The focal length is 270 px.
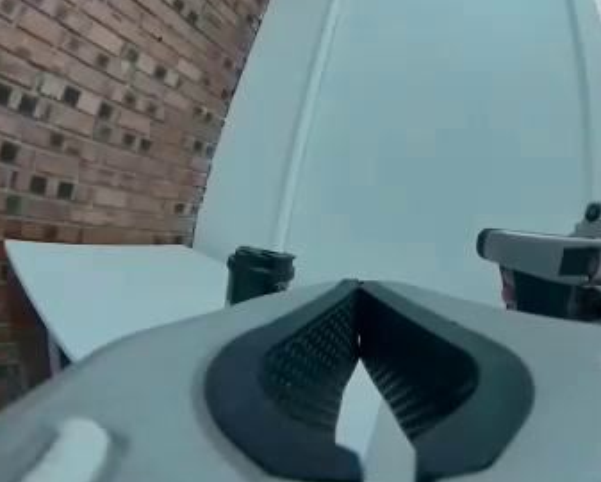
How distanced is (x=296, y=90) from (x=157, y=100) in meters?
0.48

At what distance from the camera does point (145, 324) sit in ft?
1.59

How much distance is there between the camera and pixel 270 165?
3.048ft

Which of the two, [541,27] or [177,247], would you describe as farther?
[177,247]

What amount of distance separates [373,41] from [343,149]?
41.3 cm

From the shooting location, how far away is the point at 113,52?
58.2 centimetres

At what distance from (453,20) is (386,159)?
552 millimetres

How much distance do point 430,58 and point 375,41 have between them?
214 millimetres

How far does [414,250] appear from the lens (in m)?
0.72

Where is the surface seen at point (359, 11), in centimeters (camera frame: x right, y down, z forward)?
(19.3, -84.6, 74.0)

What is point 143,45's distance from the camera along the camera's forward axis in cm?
64.0

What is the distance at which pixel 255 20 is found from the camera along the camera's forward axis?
0.93 metres

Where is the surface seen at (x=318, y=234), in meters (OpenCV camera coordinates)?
(0.054, -0.018, 0.854)

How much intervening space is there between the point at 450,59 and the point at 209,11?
35.14 inches

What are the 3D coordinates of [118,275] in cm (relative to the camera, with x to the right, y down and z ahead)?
(-42.8, 10.3, 62.6)

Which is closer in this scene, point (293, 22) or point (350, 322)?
point (350, 322)

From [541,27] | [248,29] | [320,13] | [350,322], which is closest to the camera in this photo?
[350,322]

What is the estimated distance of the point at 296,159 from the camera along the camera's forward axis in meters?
0.86

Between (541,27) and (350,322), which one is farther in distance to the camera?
(541,27)

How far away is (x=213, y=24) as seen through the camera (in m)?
0.79

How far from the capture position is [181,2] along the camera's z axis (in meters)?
0.65

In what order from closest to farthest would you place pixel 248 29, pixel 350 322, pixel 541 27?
pixel 350 322 < pixel 541 27 < pixel 248 29

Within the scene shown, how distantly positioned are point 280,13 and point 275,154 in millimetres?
673
